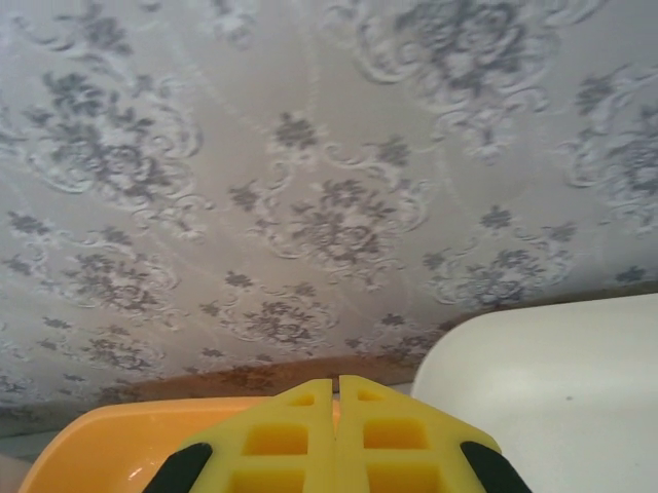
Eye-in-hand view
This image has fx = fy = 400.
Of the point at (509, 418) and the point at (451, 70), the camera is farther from the point at (509, 418).
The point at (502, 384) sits 225 mm from the camera.
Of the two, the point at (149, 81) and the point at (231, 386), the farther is the point at (231, 386).
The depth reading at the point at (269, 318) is 218 mm.
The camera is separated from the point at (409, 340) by 240 mm.
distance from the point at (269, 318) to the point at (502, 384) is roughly 136 mm
